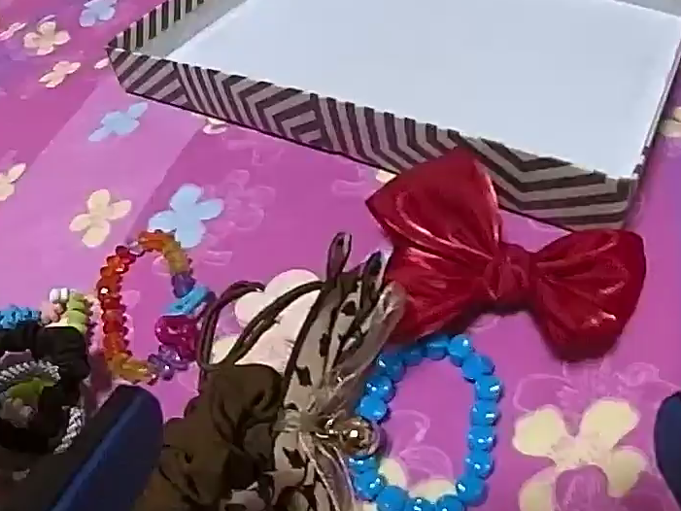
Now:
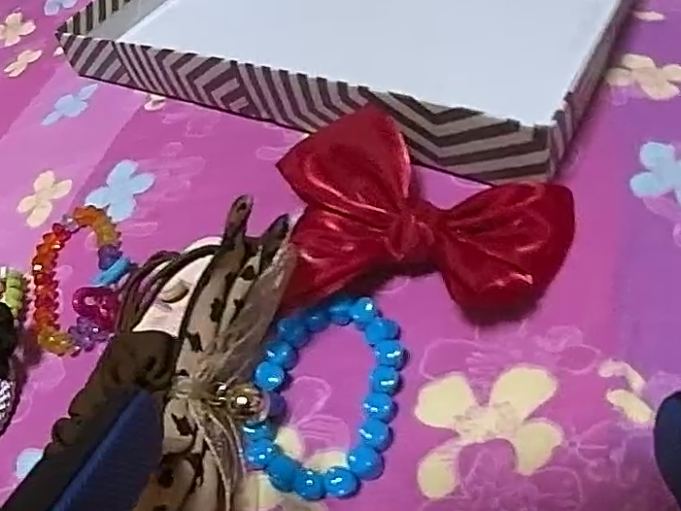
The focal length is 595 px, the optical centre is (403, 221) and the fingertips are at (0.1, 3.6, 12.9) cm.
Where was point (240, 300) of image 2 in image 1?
[343, 335]
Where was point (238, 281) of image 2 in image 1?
[340, 316]
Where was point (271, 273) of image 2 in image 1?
[384, 312]
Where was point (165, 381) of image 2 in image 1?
[271, 414]
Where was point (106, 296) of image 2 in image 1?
[185, 325]
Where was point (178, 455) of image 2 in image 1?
[292, 488]
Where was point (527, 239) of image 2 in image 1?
[607, 282]
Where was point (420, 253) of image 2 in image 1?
[515, 294]
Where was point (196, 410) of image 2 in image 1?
[306, 443]
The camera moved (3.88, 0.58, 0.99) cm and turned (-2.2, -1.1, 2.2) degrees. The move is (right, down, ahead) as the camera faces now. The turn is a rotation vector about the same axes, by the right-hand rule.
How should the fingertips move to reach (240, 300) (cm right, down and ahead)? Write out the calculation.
In image 1: (343, 335)
Lens distortion: small
Without the rotation = (343, 335) rotated by (2.2, 1.1, -2.2) degrees = (359, 313)
Disparity in x = 359 - 240 = 119 px
Pixels from centre = 359 - 403 = -44 px
Depth = (focal length × move right - pixels from centre × move ahead) / disparity = (595 × 3.88 - (-44) × 0.99) / 119 = (2308.6 - (-43.56)) / 119 = 2352.16 / 119 = 19.8 cm
Right of the camera ≈ -5.6 cm
Down from the camera ≈ 2.7 cm
From the fingertips = (right, down, depth) - fingertips = (-5.6, 2.7, 19.8) - (0.1, 3.6, 12.9) = (-5.7, -0.9, 6.9) cm
Would the fingertips close on that exact spot? no
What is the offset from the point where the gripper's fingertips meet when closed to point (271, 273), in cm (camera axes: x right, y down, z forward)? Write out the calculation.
In image 1: (384, 312)
Lens distortion: small
Without the rotation = (384, 312) rotated by (2.2, 1.1, -2.2) degrees = (399, 289)
Disparity in x = 399 - 271 = 128 px
Pixels from centre = 399 - 403 = -4 px
Depth = (focal length × move right - pixels from centre × move ahead) / disparity = (595 × 3.88 - (-4) × 0.99) / 128 = (2308.6 - (-3.96)) / 128 = 2312.56 / 128 = 18.1 cm
Right of the camera = (x - centre x) × depth / focal length = (271 - 403) × 18.1 / 595 = -4.0 cm
Down from the camera = (y - centre y) × depth / focal length = (273 - 221) × 18.1 / 595 = 1.6 cm
From the fingertips = (right, down, depth) - fingertips = (-4.0, 1.6, 18.1) - (0.1, 3.6, 12.9) = (-4.1, -2.0, 5.2) cm
Would the fingertips close on that exact spot? no
